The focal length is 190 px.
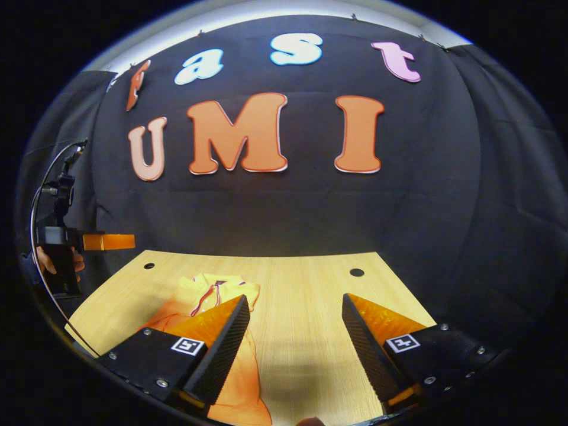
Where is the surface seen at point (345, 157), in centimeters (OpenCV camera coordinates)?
(20.7, -21.6, 60.1)

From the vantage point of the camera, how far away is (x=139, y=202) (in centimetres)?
71.4

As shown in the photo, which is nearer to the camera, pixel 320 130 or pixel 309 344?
pixel 309 344

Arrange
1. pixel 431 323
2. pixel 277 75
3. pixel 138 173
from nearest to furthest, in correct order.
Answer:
pixel 431 323 < pixel 277 75 < pixel 138 173

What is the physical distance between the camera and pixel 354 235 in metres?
0.71

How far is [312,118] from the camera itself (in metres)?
0.56

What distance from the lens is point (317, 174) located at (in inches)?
24.90

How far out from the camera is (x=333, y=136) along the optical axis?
57.8 cm

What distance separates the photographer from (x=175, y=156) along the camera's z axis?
63.3cm

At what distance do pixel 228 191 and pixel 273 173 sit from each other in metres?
0.19

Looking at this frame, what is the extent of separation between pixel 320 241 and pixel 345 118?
53.2 centimetres

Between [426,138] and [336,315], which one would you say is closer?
[336,315]

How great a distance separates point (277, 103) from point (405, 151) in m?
0.50

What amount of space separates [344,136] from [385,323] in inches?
24.79

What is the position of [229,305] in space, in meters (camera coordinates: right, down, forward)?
(-0.044, 0.082, 0.130)

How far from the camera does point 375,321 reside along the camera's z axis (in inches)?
3.64

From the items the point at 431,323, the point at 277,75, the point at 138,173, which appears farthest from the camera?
the point at 138,173

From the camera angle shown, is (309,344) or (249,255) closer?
(309,344)

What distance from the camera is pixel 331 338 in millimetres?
324

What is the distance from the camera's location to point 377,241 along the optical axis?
711mm

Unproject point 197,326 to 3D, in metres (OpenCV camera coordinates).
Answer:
(-0.057, 0.082, 0.092)

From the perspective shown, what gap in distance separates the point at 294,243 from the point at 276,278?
7.40 inches

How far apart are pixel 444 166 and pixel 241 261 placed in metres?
0.92
